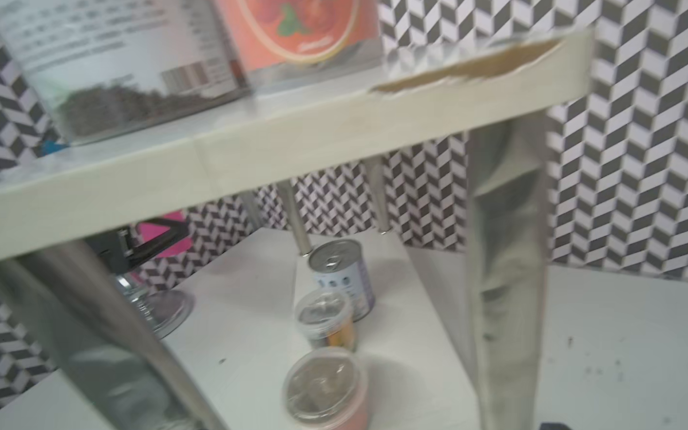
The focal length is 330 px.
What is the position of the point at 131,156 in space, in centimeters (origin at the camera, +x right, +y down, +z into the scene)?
(-5.2, -1.3, 8.4)

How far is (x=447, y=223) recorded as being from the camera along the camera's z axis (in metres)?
0.606

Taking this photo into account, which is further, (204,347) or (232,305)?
(232,305)

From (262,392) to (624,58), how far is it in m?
0.596

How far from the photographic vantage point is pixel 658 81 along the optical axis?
0.384 m

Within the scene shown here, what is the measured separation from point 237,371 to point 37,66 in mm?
424

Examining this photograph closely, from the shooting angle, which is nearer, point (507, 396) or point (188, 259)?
point (507, 396)

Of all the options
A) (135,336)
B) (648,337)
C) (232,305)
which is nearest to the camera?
(135,336)

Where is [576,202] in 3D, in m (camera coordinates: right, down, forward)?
(0.347, -0.017, 0.475)

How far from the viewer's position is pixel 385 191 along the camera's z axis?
65.8 cm

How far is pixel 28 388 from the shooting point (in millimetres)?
584

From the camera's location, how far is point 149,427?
13.1 centimetres

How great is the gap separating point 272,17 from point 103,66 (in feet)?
0.217

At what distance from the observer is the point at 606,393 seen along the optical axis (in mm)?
321

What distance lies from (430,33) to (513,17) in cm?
11.3

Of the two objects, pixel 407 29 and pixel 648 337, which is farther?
pixel 407 29

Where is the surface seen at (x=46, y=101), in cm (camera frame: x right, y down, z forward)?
(-11.8, -4.1, 14.0)

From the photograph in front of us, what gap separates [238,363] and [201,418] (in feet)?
1.213

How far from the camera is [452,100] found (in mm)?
86

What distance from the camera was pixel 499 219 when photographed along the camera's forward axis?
12.0 centimetres

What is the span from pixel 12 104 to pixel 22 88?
3.0cm

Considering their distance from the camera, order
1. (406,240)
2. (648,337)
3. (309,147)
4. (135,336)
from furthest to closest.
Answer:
(406,240)
(648,337)
(135,336)
(309,147)

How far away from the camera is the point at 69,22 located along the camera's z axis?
12.8 centimetres
